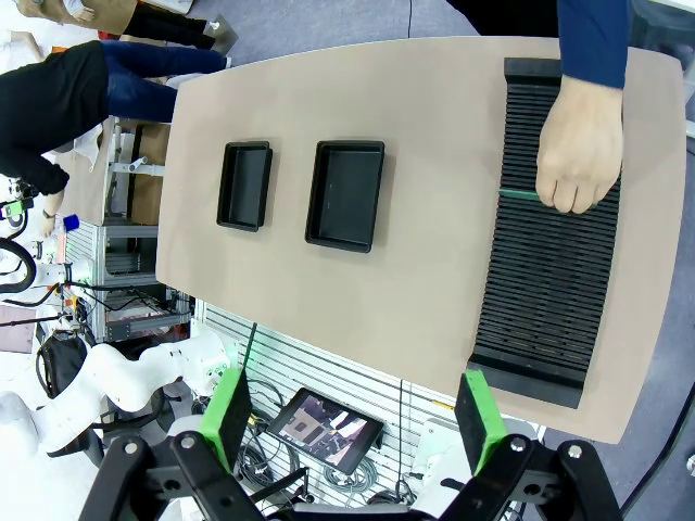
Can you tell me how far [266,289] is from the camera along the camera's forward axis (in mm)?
817

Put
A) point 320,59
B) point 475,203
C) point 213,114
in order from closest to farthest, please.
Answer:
point 475,203
point 320,59
point 213,114

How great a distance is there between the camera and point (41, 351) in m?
1.63

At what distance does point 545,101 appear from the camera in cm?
47.3

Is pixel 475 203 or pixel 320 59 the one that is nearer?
pixel 475 203

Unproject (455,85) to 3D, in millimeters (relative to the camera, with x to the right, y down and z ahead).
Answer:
(176, -302, 568)

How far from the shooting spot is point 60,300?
2019mm

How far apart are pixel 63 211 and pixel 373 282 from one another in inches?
90.70

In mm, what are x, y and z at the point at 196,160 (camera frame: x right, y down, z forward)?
(-398, -289, 937)

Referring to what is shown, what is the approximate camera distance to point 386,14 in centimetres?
153.2

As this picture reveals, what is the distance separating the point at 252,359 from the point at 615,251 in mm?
929

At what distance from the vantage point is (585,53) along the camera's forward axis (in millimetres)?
286

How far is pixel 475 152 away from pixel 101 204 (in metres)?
1.75

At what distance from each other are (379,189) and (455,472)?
52.9 centimetres

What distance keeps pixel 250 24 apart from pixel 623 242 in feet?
7.81

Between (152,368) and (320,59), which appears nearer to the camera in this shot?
(320,59)

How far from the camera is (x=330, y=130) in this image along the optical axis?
27.72 inches

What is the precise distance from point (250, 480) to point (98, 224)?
140.9 centimetres

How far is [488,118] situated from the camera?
54.6 cm

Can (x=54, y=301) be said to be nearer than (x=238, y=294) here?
No

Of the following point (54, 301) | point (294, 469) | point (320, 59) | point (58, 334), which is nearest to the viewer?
point (320, 59)

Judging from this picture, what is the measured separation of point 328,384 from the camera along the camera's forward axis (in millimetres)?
918

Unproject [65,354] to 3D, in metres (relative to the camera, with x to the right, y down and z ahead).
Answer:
(-1.497, 0.446, 1.642)
